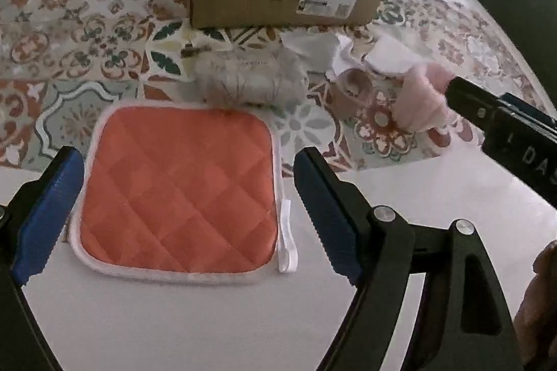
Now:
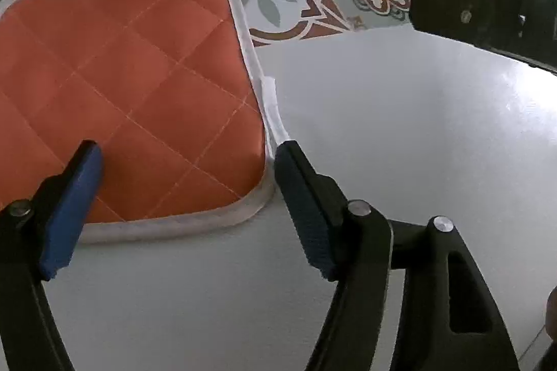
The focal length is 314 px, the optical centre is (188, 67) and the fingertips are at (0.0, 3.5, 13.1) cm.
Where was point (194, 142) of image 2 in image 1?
[234, 232]
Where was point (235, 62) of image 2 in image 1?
[268, 187]
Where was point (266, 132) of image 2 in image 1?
[278, 233]
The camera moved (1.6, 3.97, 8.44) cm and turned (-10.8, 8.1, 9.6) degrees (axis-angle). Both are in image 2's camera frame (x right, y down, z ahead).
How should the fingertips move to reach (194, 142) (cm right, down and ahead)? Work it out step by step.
Same point in image 1: (234, 232)
Lens distortion: too large to triangulate
Depth by eye ≈ 12.5 cm
Right of the camera = (x − centre x) × depth ÷ focal length = (194 − 188) × 12.5 ÷ 314 = 0.2 cm
Down from the camera = (y − centre y) × depth ÷ focal length = (142 − 67) × 12.5 ÷ 314 = 3.0 cm
Offset = (right, down, depth) − fingertips = (0.2, 3.0, 12.5) − (0.0, 3.5, 13.1) = (0.2, -0.5, -0.6) cm
Would the fingertips close on that exact spot? yes
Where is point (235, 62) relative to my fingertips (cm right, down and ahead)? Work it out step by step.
Same point in image 1: (268, 187)
Lens distortion: too large to triangulate
Depth by eye ≈ 14.6 cm
Right of the camera = (x − centre x) × depth ÷ focal length = (235 − 188) × 14.6 ÷ 314 = 2.2 cm
Down from the camera = (y − centre y) × depth ÷ focal length = (62 − 67) × 14.6 ÷ 314 = -0.2 cm
Offset = (right, down, depth) − fingertips = (2.2, -0.2, 14.6) − (0.0, 3.5, 13.1) = (2.2, -3.7, 1.5) cm
Would the fingertips close on that exact spot? no
